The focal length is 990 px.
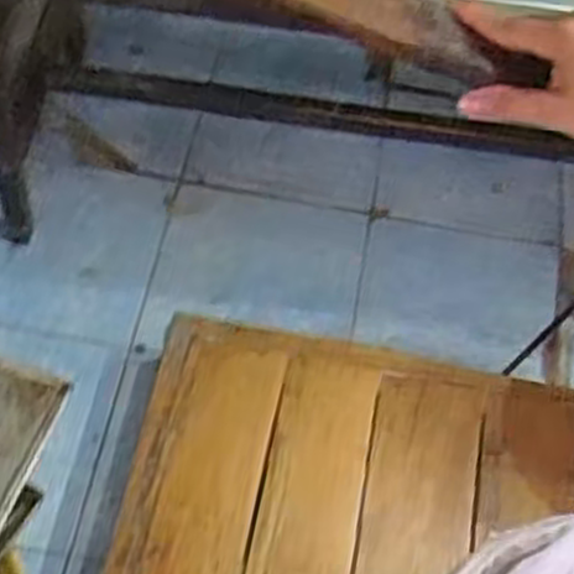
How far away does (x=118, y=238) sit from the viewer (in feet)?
6.426

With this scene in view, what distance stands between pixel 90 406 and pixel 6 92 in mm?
578

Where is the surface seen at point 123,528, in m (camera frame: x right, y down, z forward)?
(-0.247, 0.365, 1.509)

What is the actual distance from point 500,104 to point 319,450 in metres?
1.016

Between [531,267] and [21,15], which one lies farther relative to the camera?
[531,267]

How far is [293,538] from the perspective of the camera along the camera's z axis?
1531 mm

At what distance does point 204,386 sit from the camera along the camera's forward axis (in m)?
1.626

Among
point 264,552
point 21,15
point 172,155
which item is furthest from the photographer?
point 172,155

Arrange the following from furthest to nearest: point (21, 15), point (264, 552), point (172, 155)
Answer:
point (172, 155) > point (21, 15) > point (264, 552)

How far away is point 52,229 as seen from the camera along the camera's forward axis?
76.74 inches

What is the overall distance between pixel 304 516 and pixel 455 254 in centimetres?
72.4

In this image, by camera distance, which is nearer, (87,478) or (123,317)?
(87,478)

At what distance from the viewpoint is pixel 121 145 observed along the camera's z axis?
6.830ft

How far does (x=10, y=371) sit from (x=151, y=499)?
0.460 meters

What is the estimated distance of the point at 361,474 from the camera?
1.589m

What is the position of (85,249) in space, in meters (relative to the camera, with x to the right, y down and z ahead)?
(-0.385, -0.072, 1.926)

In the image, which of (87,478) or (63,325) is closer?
(87,478)

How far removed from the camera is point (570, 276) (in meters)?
2.015

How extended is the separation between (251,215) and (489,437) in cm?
69.7

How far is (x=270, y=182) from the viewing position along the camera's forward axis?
2067 millimetres

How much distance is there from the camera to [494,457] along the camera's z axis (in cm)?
160.3

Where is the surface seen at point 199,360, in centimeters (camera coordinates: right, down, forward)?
(-14.3, 12.2, 164.8)

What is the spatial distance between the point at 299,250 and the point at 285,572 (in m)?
0.698
